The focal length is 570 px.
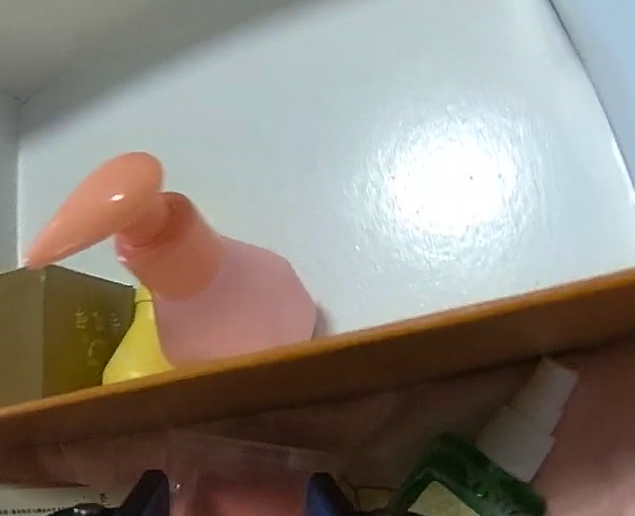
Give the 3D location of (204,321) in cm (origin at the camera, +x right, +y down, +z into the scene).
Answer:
(-3.1, 1.8, 15.6)

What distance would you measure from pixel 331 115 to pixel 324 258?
0.203 ft

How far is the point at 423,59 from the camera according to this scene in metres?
0.23

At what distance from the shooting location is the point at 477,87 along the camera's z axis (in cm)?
21.4

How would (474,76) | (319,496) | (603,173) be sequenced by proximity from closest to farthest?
(319,496) < (603,173) < (474,76)

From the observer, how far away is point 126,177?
14.0 cm

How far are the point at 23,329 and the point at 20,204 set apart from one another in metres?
0.12

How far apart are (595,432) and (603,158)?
0.320 ft

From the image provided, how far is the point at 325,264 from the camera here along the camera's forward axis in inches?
8.50

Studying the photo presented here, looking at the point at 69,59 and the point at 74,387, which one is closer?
the point at 74,387

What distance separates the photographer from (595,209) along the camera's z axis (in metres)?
0.19

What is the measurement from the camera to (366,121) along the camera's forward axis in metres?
0.23

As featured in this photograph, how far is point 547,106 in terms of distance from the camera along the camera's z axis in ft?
0.67

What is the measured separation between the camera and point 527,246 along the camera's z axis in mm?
193

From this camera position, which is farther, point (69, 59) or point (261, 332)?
point (69, 59)

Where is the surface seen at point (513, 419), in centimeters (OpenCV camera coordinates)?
(6.3, 4.8, 16.6)

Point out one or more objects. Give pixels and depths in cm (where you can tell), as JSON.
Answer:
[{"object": "green packet", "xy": [466, 482], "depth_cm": 16.1}, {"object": "gold carton", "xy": [44, 333], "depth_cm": 18.7}, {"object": "pump bottle", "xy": [211, 288], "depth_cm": 15.7}, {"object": "clear plastic container", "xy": [242, 508]}, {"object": "white spray bottle", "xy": [531, 417], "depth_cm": 16.2}, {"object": "white carton", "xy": [36, 501]}]

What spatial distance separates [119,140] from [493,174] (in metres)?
0.18
